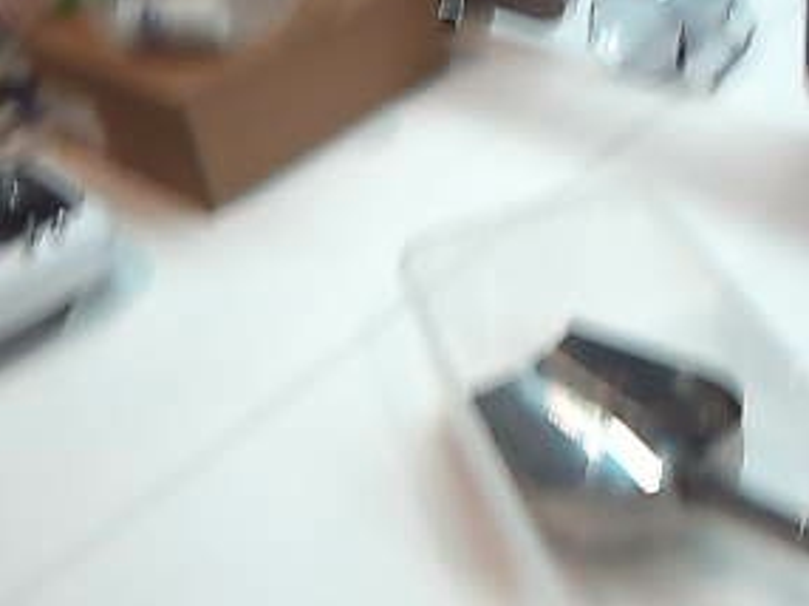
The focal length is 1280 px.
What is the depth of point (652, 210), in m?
0.674
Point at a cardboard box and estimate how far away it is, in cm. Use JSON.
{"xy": [196, 120], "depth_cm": 80.1}
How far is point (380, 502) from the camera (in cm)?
63.5
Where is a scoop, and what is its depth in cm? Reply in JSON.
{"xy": [618, 437], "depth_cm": 59.3}
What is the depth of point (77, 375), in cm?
73.0
